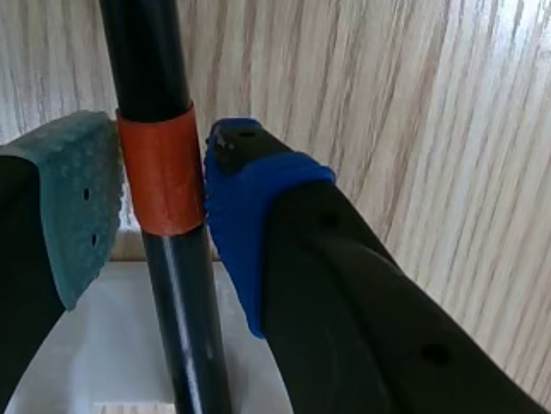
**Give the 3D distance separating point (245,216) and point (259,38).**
Straight line: 4.4 centimetres.

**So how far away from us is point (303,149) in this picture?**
About 14.1 centimetres from the camera.

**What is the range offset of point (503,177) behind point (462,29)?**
Roughly 2.3 centimetres farther from the camera.

